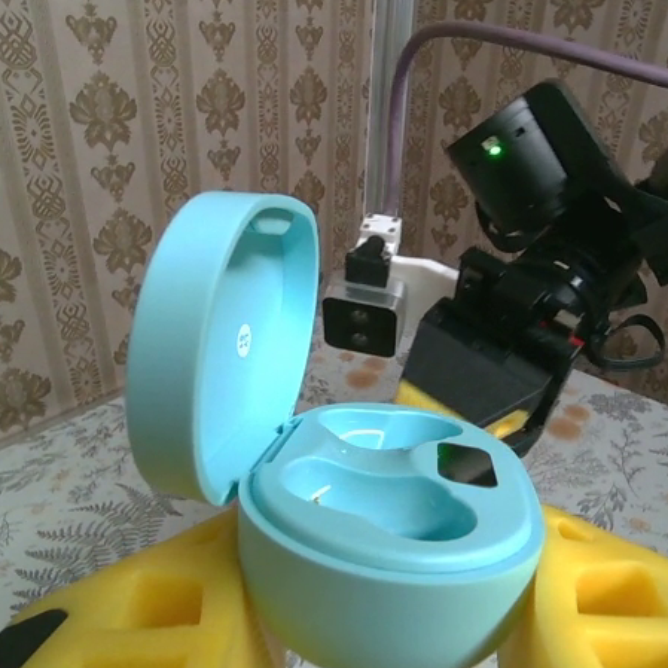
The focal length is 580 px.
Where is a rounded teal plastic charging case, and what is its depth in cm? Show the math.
Position in the image: (390, 572)
Endpoints: (153, 256), (487, 656)
Apparent size = √((487 − 153)² + (656 − 256)²) = 521 px
Physical size ≈ 5.7 cm
Depth = focal length × physical size / apparent size = 580 × 5.7 / 521 = 6.3 cm
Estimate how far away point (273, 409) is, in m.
0.101
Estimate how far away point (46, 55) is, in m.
0.514
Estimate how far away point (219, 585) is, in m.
0.065
